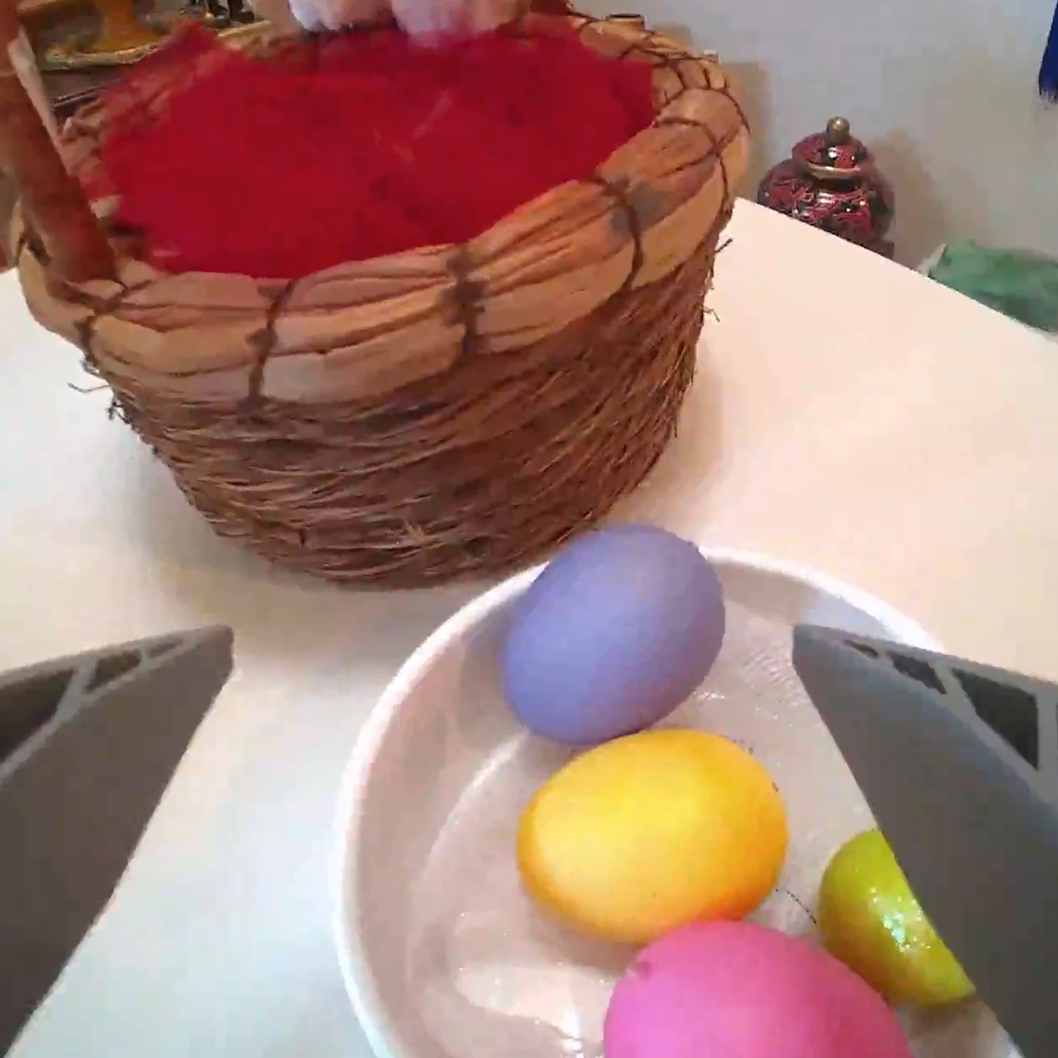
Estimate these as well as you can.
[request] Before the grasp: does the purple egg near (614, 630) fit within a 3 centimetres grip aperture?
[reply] no
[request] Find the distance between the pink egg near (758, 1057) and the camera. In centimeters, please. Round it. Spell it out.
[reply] twelve centimetres
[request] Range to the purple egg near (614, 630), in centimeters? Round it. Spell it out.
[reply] sixteen centimetres
